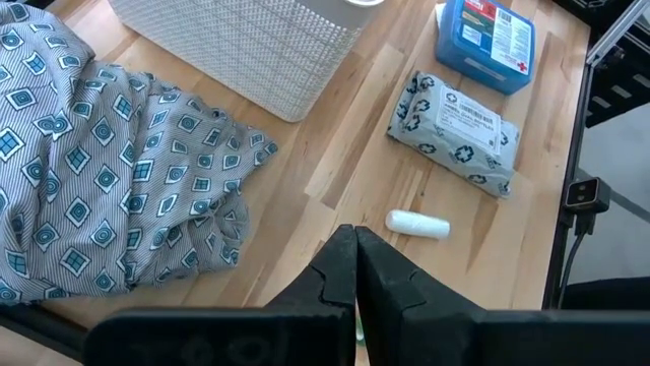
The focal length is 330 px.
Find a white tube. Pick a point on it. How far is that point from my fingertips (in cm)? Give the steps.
Where the fingertips would meet: pixel (357, 243), depth: about 11.0 cm
White tube: pixel (407, 223), depth: about 39.8 cm
Forward = object depth - fingertip depth = 39.8 - 11.0 = 28.8 cm
Right of the fingertips: about 8.7 cm
Down from the fingertips: about 2.6 cm
Distance = sqrt(forward^2 + right^2 + down^2) = sqrt(28.8^2 + 8.7^2 + 2.6^2) = 30.2 cm
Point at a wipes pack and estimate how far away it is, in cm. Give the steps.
Position in the image: (443, 123)
Opposite edges: (400, 99), (513, 164)
Size in pixels = sqrt((513 - 400)^2 + (164 - 99)^2) = 130 px
True size: about 17.8 cm
Depth = focal length * true size / size in pixels = 330 * 17.8 / 130 = 45.2 cm
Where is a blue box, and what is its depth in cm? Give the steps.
Position in the image: (485, 40)
Opposite edges: (442, 19), (534, 65)
Size in pixels = sqrt((534 - 442)^2 + (65 - 19)^2) = 103 px
True size: about 16.4 cm
Depth = focal length * true size / size in pixels = 330 * 16.4 / 103 = 52.5 cm
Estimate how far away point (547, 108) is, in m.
0.565
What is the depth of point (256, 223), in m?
0.370
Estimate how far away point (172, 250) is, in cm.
27.7
